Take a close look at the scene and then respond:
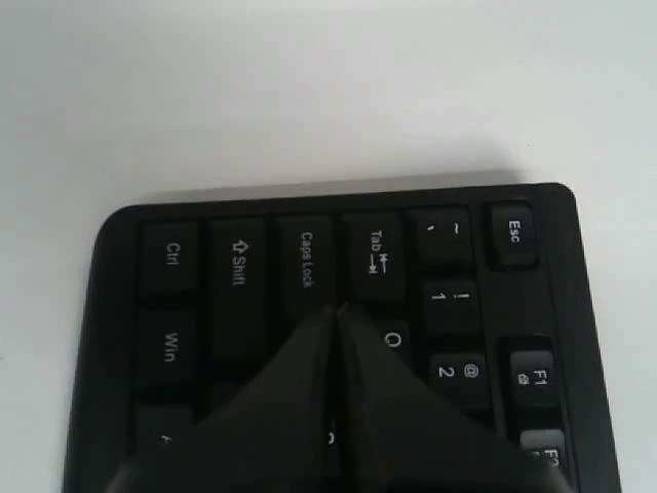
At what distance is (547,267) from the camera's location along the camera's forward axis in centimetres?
13.6

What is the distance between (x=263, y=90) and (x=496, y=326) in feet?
0.338

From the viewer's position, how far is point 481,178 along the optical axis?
0.162 metres

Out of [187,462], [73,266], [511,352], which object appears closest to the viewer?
[187,462]

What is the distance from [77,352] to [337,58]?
121 mm

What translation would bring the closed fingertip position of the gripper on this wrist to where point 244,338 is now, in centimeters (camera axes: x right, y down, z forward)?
(-2.3, -0.4, 1.2)

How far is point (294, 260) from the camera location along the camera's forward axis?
0.137m

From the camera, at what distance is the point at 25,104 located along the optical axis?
0.168 m

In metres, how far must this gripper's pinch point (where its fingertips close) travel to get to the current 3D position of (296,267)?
0.029

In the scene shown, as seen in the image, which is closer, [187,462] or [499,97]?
[187,462]

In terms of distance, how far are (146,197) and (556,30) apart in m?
0.147

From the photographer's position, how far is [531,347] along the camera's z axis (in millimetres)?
130

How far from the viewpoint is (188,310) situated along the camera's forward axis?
0.443ft

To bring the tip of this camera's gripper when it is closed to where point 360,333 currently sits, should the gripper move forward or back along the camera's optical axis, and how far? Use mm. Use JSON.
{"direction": "back", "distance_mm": 21}

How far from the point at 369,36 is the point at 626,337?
0.125m

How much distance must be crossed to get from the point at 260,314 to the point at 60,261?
0.227 feet

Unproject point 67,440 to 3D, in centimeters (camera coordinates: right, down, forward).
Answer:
(-7.0, 5.7, 13.7)

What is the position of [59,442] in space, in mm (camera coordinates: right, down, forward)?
(-76, 61, 145)

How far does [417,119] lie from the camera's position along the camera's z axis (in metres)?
0.167

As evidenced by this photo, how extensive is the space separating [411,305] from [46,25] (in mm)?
154

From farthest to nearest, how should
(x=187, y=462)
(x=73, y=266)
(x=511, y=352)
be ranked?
(x=73, y=266) > (x=511, y=352) > (x=187, y=462)

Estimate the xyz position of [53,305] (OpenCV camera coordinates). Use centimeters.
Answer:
(-8.2, 2.4, 15.3)

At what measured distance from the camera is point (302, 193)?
16.1 centimetres

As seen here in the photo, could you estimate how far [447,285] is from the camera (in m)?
0.134

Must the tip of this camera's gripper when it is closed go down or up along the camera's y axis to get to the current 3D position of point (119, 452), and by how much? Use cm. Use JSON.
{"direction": "down", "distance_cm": 2.4}

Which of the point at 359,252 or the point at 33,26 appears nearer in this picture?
the point at 359,252
